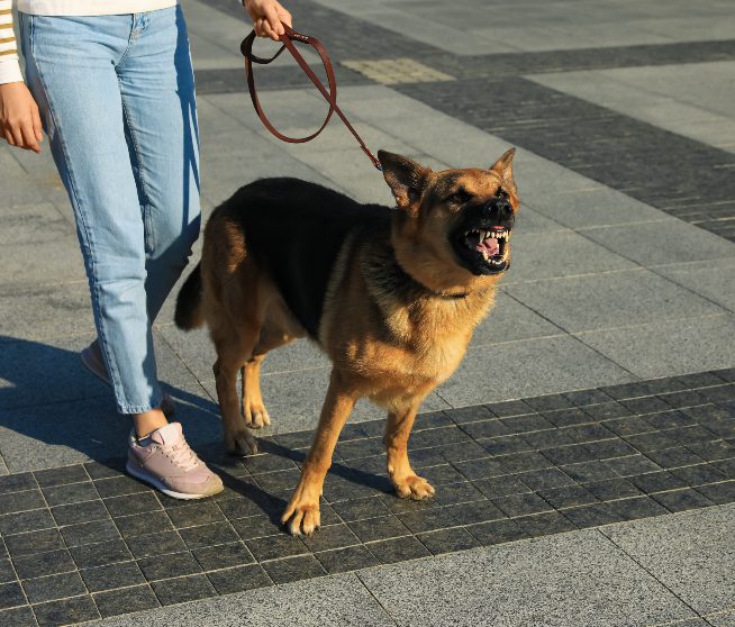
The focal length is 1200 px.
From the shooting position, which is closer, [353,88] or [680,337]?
[680,337]

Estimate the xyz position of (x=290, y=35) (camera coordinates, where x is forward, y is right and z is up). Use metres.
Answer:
(4.51, -0.29, 1.05)

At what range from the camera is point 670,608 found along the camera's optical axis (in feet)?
12.5

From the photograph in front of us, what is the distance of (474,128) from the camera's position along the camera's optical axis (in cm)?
1010

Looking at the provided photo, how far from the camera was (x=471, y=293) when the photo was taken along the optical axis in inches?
164

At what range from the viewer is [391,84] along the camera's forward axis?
1169 centimetres

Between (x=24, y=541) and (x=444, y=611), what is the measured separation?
4.85 feet

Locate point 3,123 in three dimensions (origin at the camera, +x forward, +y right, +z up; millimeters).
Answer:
(4105, -1247, 653)

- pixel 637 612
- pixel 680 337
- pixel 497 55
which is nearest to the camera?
pixel 637 612

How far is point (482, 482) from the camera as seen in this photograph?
4.61 metres

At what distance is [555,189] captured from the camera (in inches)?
336

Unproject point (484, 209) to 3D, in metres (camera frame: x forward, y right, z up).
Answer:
(3.81, 0.37, 0.33)

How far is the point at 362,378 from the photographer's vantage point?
4.14m

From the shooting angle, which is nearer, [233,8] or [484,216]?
[484,216]

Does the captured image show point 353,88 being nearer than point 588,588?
No

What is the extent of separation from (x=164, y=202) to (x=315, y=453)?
1.16m

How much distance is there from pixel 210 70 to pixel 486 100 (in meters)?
2.94

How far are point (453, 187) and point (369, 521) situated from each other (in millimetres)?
1273

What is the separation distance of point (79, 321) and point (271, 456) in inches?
68.3

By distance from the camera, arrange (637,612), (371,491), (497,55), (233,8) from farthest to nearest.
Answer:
(233,8) > (497,55) > (371,491) > (637,612)

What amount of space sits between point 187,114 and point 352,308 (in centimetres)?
108

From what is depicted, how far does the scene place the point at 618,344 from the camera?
19.5ft

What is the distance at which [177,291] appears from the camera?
6445mm
